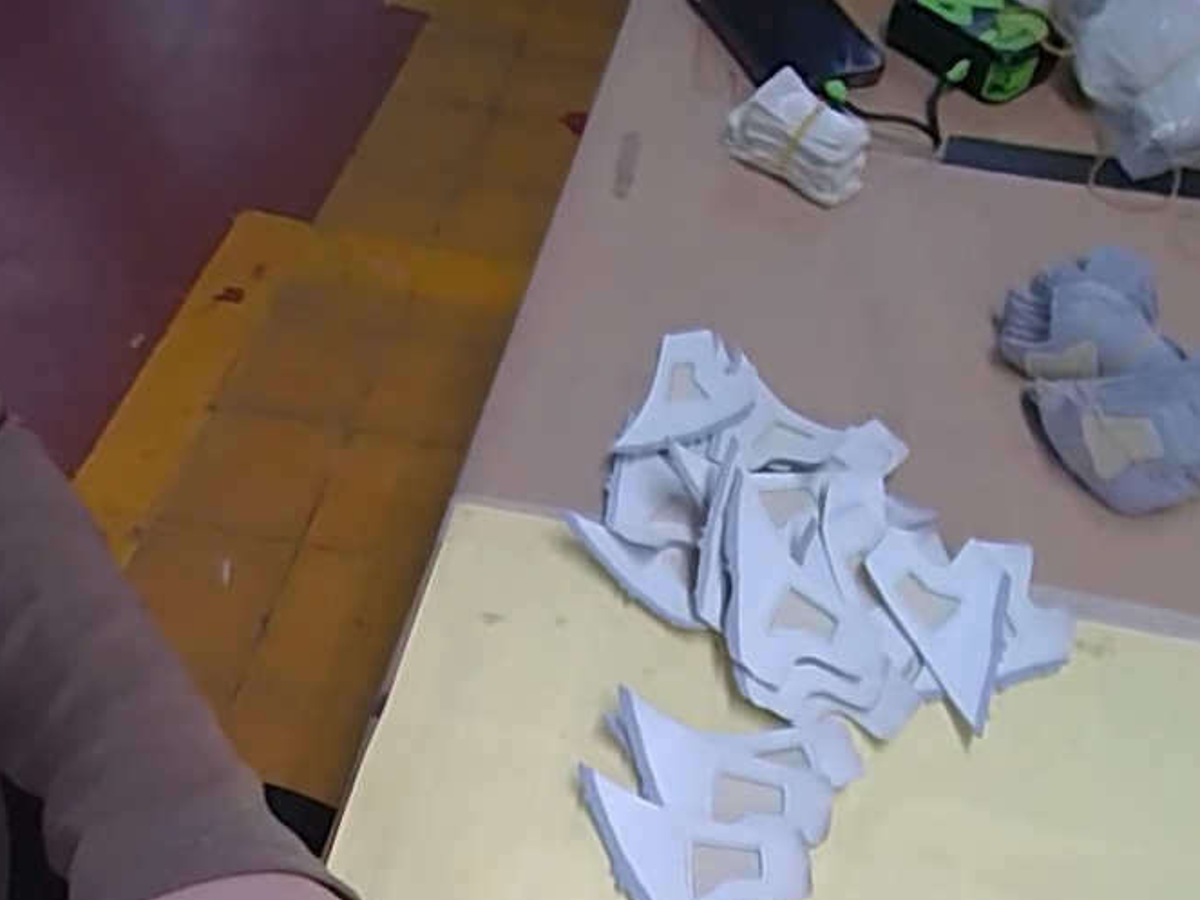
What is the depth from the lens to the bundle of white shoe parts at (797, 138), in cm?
53.9
